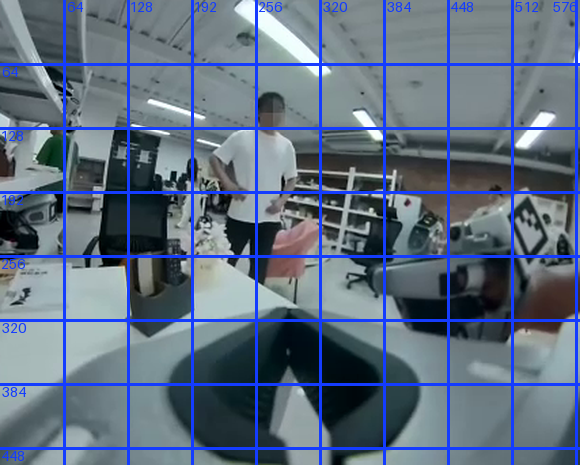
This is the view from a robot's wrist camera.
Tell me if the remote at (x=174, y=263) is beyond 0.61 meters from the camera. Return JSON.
{"answer": false}

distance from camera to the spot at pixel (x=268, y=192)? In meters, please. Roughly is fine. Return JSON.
{"answer_m": 1.4}

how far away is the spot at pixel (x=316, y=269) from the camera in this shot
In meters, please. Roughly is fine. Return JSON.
{"answer_m": 3.4}

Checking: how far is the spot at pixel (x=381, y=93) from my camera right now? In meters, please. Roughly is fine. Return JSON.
{"answer_m": 2.4}

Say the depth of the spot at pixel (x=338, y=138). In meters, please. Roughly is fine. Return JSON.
{"answer_m": 4.5}

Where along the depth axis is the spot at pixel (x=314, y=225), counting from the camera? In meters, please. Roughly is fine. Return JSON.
{"answer_m": 2.4}

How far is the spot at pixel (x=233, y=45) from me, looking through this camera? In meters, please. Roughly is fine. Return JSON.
{"answer_m": 1.7}

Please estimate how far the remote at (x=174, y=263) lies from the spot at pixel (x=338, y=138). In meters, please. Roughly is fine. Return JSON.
{"answer_m": 4.9}

